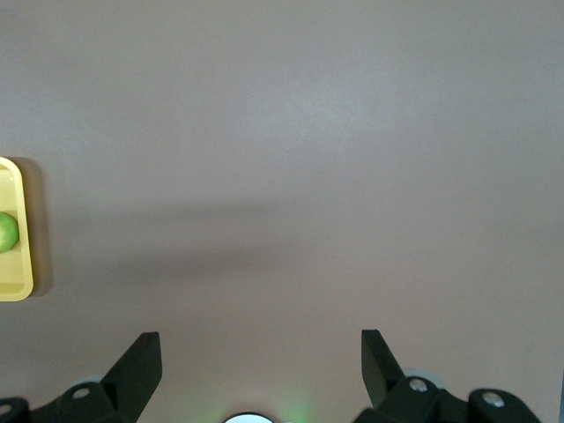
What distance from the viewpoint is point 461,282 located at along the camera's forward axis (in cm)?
68.7

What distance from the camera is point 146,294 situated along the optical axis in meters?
0.666

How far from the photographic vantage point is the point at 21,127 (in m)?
0.602

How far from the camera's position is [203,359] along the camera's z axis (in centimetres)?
69.6

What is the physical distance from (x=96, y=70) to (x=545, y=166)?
2.776ft

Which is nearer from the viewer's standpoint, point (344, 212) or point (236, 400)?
point (344, 212)

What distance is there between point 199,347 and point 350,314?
12.35 inches

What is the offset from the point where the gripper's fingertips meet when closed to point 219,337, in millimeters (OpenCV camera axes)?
(-119, 192, 524)

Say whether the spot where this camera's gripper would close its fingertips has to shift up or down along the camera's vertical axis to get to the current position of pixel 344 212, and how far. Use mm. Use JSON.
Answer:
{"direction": "up", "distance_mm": 60}

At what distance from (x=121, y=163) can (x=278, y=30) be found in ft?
1.205

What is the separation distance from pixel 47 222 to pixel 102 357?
29.1 centimetres

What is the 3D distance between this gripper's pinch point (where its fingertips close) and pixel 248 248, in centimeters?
49.7

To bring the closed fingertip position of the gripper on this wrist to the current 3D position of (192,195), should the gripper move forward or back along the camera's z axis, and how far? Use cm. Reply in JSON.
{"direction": "forward", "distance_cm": 47.2}

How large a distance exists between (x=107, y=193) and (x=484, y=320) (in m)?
0.791

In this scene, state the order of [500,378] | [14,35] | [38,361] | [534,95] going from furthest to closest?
[500,378] > [38,361] > [534,95] > [14,35]

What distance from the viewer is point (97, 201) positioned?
0.631 m

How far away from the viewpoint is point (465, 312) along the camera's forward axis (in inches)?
27.54

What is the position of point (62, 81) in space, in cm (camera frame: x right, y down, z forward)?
(-38.9, -23.0, 59.1)

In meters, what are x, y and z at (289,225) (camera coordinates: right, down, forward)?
(0.010, 0.023, 0.653)

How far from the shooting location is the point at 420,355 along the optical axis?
71.3cm

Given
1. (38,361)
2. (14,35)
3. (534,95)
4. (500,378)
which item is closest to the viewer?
(14,35)

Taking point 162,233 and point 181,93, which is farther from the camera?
point 162,233

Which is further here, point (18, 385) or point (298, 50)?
point (18, 385)

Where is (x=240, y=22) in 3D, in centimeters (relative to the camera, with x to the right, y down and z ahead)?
(-7.6, -32.9, 58.5)

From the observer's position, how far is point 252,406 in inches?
28.33

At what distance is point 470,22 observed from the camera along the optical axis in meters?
0.597

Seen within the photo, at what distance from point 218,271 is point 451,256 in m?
0.463
